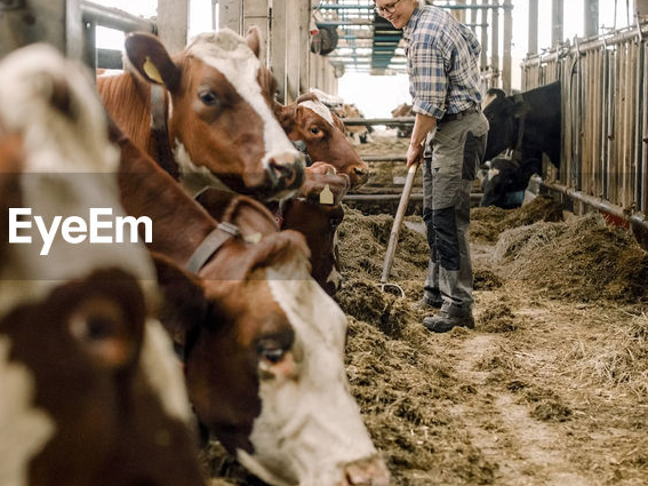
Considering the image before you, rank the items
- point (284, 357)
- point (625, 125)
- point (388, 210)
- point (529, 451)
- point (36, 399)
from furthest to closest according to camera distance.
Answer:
1. point (388, 210)
2. point (625, 125)
3. point (529, 451)
4. point (284, 357)
5. point (36, 399)

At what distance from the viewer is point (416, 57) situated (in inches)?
268

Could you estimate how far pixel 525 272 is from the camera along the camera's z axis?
877 centimetres

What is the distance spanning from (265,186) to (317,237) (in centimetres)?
136

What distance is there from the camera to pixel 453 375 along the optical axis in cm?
568

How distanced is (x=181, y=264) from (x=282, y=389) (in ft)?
1.59

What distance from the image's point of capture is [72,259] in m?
1.18

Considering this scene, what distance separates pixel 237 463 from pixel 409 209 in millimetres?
8730

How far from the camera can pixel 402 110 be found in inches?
590

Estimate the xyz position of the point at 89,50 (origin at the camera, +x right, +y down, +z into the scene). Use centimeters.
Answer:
(-76, -63, 348)

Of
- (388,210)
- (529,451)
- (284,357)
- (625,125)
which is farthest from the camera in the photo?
(388,210)

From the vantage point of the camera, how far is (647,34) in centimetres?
859

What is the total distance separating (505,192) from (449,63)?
235 inches

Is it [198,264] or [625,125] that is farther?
[625,125]

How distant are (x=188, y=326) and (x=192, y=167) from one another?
186 cm

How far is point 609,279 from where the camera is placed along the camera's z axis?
8031 mm

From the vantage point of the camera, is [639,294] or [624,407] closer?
[624,407]

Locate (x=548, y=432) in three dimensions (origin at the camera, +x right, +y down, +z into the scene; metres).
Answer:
(0.96, 0.82, 4.87)

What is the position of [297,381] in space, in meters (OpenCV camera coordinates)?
(-0.07, 0.38, 2.99)

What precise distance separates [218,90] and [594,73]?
6.53 meters

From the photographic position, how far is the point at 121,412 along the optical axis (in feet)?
4.03

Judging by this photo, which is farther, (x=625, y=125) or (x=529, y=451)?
(x=625, y=125)

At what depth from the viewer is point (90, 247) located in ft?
3.98
